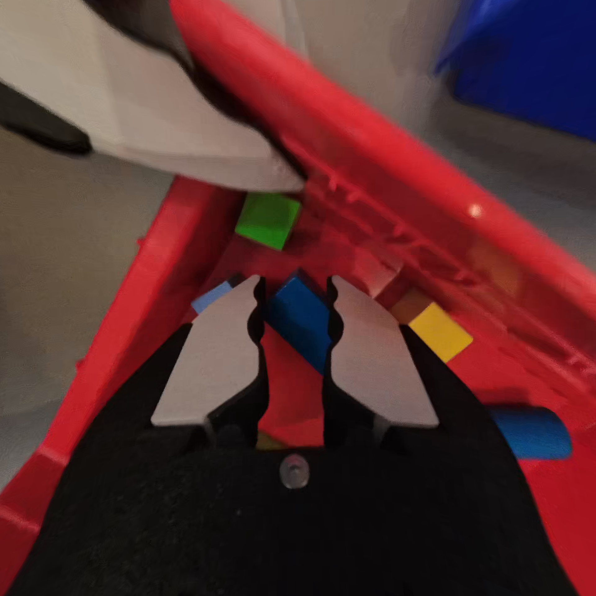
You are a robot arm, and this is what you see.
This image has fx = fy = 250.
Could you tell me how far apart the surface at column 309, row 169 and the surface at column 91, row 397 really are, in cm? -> 15.3 centimeters
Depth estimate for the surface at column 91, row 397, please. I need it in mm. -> 130 millimeters
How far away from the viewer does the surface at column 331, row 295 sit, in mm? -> 119 millimeters
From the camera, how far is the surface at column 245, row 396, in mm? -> 68 millimeters
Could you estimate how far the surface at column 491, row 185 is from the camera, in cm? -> 13.6 centimeters
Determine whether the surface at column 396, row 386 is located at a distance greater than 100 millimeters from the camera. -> no
